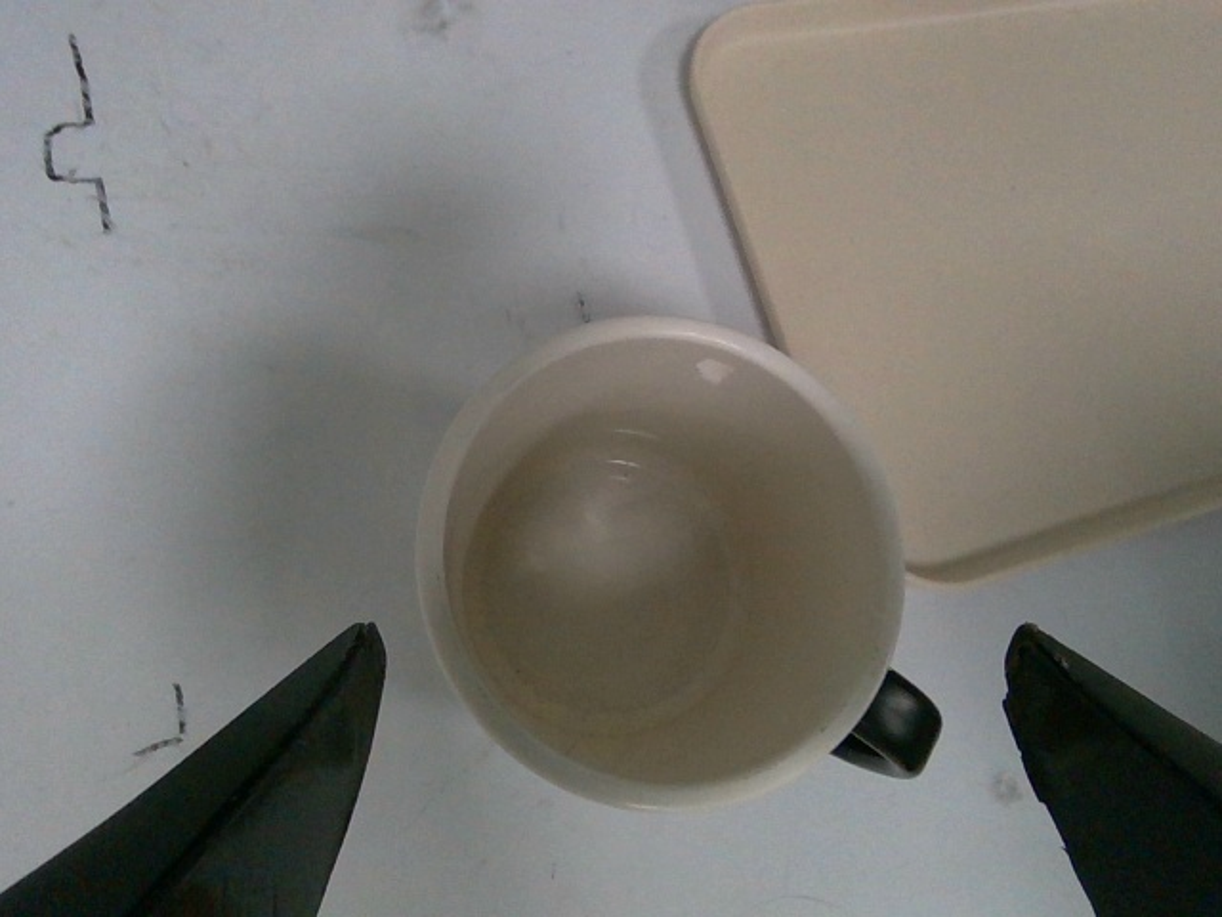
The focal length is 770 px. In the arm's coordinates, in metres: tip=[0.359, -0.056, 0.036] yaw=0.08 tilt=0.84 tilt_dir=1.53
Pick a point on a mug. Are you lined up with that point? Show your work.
Mug: at (659, 562)
Spot straight below the gripper: (573, 671)
Offset right in the image ≈ 0.025 m
Offset up in the image ≈ 0.032 m
Image right, in the arm's axes = (cos(yaw), sin(yaw)) = (cos(0.08), sin(0.08)) = (0.997, 0.080)
Image up, in the arm's axes = (-sin(yaw), cos(yaw)) = (-0.080, 0.997)
Move = offset right × image right + offset up × image up = 0.025 × (0.997, 0.080) + 0.032 × (-0.080, 0.997) = (0.022, 0.034) m
Goal = tip + move = (0.359, -0.056) + (0.022, 0.034) = (0.381, -0.022) m
Length of the move = √(0.022² + 0.034²) = 0.040 m
Lined up (within 0.02 m)? 0.040 ≥ 0.02, so no
